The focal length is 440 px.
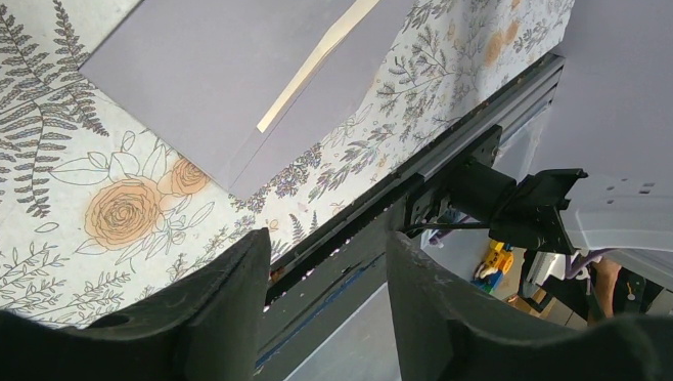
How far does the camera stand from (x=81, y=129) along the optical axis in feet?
0.622

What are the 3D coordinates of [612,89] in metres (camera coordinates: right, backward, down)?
(0.420, -0.667, -0.154)

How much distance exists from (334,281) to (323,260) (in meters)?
0.043

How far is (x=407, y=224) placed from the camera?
1.615 ft

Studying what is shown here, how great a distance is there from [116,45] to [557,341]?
0.650ft

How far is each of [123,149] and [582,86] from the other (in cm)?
70.6

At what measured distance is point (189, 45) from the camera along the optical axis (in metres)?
0.209

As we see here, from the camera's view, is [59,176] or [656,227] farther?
[656,227]

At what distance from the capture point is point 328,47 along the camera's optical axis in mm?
282

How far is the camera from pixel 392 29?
32.3cm

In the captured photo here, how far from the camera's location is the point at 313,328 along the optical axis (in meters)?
0.437

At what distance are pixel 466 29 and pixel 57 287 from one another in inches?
15.01

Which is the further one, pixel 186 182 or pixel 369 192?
pixel 369 192

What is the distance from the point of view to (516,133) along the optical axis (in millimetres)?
656

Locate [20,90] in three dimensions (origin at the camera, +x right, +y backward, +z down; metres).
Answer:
(-0.122, -0.166, -0.039)

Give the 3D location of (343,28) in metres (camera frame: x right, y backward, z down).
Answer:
(0.004, -0.284, -0.105)

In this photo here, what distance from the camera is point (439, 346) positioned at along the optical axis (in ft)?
0.243

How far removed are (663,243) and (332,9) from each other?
33.6 centimetres

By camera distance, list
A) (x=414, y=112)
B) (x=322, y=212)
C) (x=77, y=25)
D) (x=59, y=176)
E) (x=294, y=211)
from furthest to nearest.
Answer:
(x=414, y=112)
(x=322, y=212)
(x=294, y=211)
(x=59, y=176)
(x=77, y=25)

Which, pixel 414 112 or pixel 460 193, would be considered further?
pixel 460 193

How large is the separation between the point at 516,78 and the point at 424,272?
552 mm

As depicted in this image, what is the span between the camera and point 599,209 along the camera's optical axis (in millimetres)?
397

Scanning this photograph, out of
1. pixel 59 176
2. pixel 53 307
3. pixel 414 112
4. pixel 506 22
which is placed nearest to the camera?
pixel 59 176
